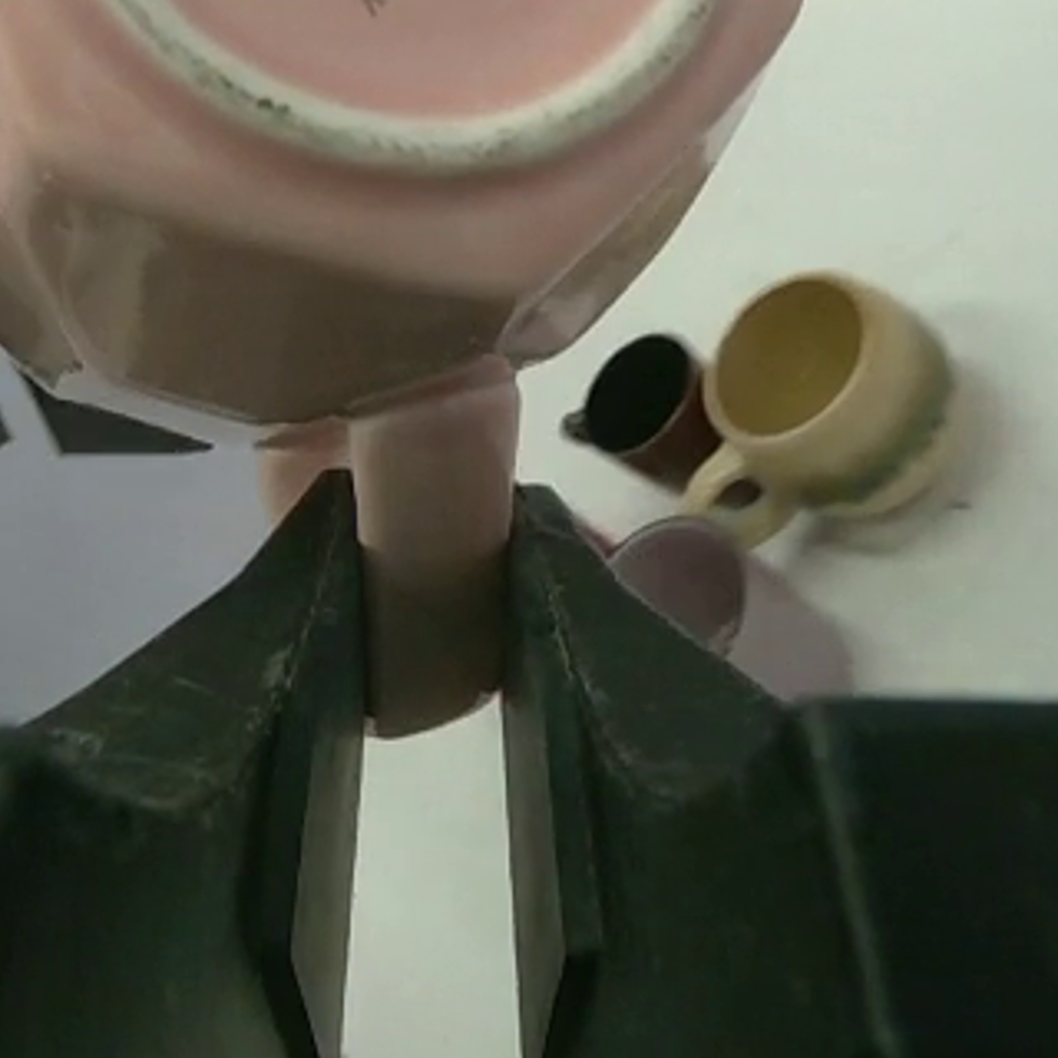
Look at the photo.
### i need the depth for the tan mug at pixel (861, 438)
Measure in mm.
~531 millimeters

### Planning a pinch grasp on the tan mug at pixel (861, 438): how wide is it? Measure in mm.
~105 millimeters

